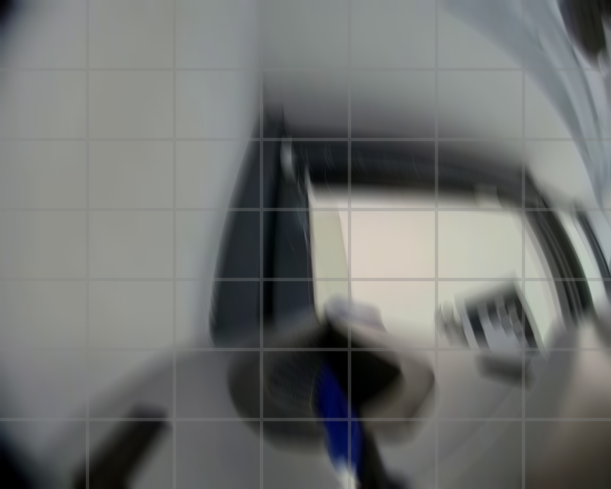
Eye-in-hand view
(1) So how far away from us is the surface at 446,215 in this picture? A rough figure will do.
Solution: 313 millimeters
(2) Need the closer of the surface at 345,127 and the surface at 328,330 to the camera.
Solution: the surface at 328,330
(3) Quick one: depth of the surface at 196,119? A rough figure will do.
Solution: 88 millimeters
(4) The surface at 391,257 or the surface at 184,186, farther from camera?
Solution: the surface at 391,257
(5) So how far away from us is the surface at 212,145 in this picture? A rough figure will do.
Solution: 116 millimeters
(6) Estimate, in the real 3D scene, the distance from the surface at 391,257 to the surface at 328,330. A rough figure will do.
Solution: 217 millimeters
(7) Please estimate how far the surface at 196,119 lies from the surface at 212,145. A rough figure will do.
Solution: 28 millimeters
